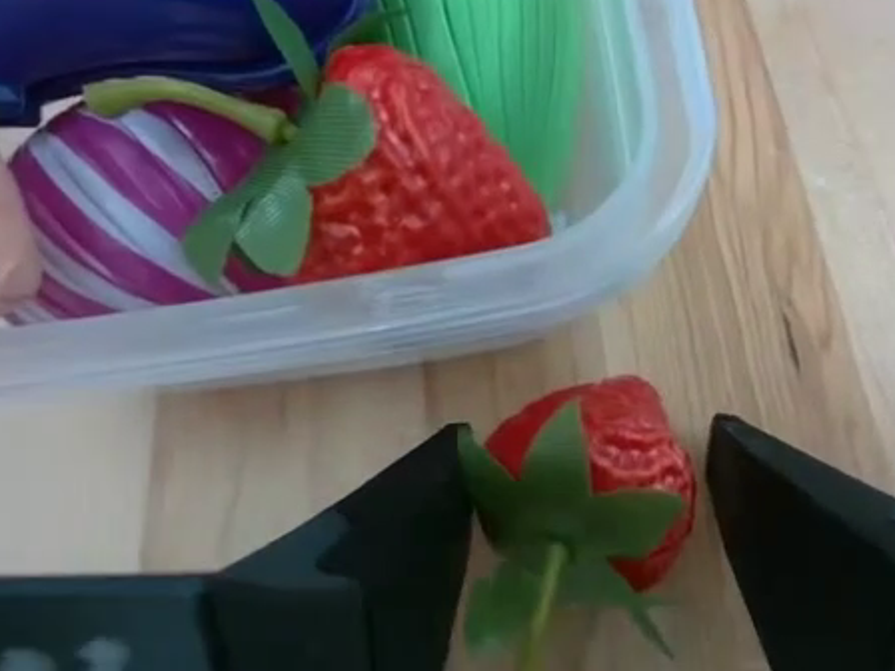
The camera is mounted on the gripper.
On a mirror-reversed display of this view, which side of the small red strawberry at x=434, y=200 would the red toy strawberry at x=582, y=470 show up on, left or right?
left
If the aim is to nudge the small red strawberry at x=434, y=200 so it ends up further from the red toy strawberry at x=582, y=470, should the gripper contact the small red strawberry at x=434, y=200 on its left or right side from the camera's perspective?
right
